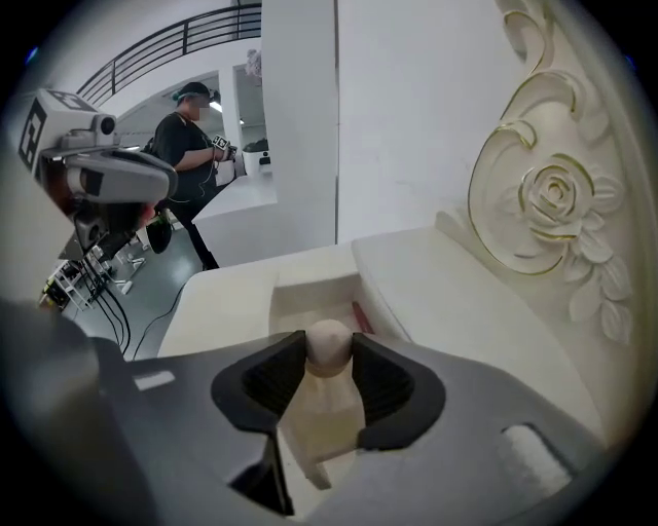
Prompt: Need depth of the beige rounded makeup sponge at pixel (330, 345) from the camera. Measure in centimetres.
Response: 10 cm

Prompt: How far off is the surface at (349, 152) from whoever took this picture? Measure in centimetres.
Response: 45 cm

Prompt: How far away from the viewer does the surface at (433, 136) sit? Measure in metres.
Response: 0.17 m

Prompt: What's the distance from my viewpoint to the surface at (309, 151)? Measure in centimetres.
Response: 50 cm

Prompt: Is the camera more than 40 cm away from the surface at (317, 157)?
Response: yes

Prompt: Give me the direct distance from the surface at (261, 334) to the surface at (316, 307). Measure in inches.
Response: 3 in

